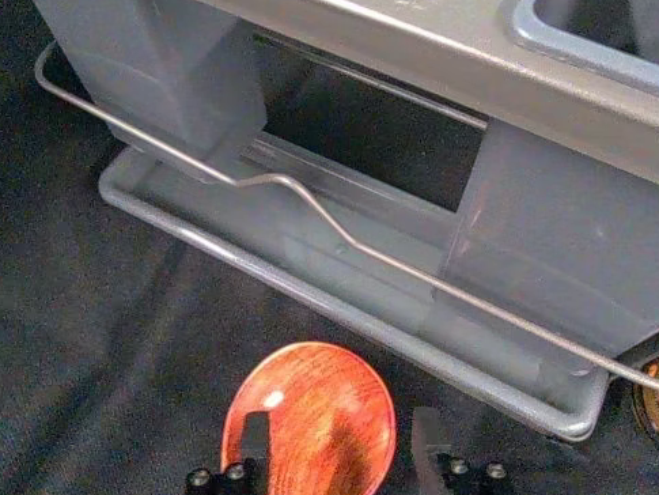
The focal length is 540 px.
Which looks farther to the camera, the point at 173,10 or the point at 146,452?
the point at 146,452

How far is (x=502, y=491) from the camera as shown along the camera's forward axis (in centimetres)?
13.5

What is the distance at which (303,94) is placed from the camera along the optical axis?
0.290 meters

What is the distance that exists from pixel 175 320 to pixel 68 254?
64 millimetres

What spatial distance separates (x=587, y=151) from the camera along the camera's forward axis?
0.090 m

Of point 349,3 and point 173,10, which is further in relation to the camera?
point 173,10

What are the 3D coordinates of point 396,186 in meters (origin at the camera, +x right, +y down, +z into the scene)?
(0.033, -0.030, 0.268)

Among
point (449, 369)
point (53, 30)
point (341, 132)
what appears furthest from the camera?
point (341, 132)

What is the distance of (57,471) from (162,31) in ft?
0.571

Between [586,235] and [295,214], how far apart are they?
0.486 feet

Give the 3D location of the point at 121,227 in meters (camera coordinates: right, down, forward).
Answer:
(-0.101, -0.010, 0.254)

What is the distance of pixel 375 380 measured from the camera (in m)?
0.197

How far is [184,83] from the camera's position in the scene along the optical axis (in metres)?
0.166

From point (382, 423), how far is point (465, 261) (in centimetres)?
7.3

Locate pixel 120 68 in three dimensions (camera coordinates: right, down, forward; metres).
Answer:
(-0.068, -0.058, 0.169)

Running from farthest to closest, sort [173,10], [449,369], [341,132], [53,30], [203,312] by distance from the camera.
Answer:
[341,132], [203,312], [449,369], [53,30], [173,10]

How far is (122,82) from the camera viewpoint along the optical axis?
176 millimetres

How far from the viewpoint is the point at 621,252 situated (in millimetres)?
121

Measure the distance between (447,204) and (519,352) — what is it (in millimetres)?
81

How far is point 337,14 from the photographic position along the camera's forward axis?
0.305 feet

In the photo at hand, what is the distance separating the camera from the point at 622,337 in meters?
0.149

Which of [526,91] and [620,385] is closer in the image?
[526,91]

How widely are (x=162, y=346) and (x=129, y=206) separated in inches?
2.56
